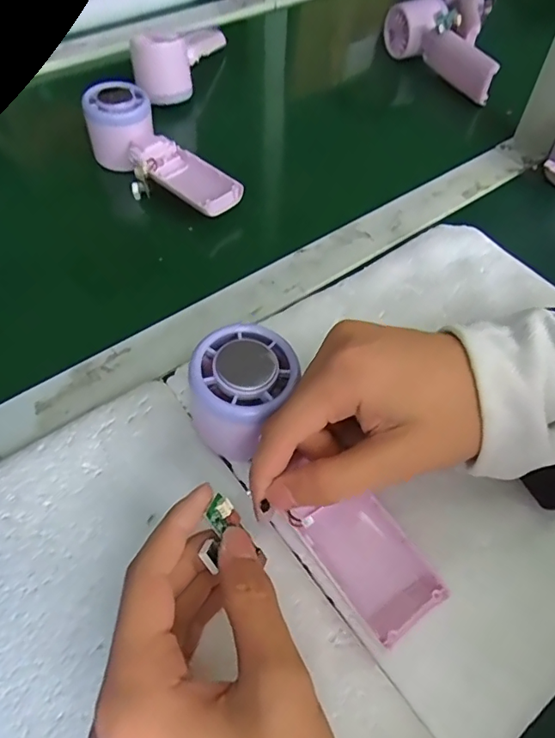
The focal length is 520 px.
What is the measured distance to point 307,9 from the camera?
2.430ft

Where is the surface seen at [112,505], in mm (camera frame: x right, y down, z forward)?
(-86, 71, 270)

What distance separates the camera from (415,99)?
0.627 meters

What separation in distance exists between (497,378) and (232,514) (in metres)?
0.129

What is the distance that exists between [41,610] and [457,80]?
609mm

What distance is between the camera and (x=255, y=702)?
16.3cm

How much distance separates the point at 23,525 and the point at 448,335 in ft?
0.757

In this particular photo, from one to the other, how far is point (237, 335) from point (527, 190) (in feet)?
1.168

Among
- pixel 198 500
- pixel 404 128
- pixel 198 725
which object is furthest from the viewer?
pixel 404 128

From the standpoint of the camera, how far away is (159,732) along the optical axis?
0.152 meters

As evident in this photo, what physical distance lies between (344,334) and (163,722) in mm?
157

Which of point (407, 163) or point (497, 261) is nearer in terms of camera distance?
point (497, 261)

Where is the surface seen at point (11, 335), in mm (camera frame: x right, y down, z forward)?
(-245, -31, 478)

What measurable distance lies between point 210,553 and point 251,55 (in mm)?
728

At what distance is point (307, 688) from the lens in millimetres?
173

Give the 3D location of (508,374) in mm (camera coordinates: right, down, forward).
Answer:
(100, 2, 226)

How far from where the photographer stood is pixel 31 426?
0.310 metres

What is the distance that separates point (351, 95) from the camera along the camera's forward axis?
85.9 centimetres

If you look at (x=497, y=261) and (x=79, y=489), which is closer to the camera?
(x=79, y=489)

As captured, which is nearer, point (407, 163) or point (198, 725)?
point (198, 725)

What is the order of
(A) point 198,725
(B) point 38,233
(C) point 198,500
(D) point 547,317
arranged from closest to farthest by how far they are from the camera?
1. (A) point 198,725
2. (C) point 198,500
3. (D) point 547,317
4. (B) point 38,233

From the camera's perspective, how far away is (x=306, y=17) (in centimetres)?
74.9

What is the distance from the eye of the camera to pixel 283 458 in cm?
23.5
